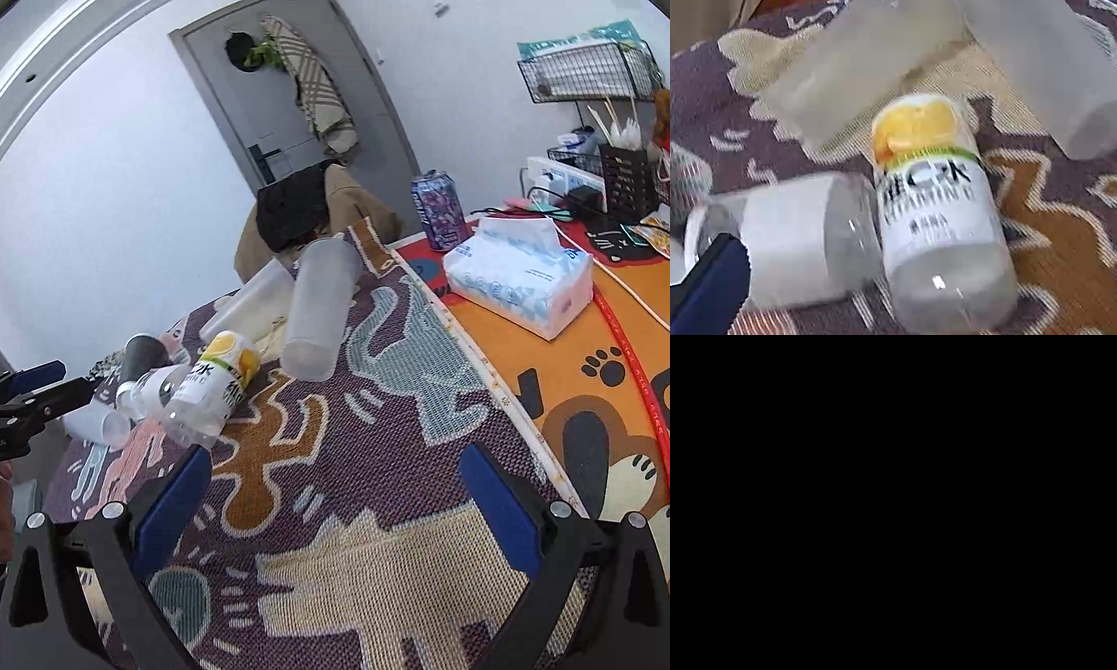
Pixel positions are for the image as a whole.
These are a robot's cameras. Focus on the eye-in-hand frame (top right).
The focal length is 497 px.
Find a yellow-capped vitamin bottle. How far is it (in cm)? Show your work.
Location: (937, 222)
Edges: (879, 229), (993, 201)
Span in pixels = √((993 − 879)² + (229 − 201)²) = 117 px
Real span ≈ 5.8 cm
Depth = focal length × real span / span in pixels = 497 × 5.8 / 117 = 24.6 cm
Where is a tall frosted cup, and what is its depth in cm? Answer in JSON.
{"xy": [1042, 49], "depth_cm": 31.5}
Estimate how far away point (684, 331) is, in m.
0.08
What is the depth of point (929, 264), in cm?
21.6
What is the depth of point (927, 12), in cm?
37.2
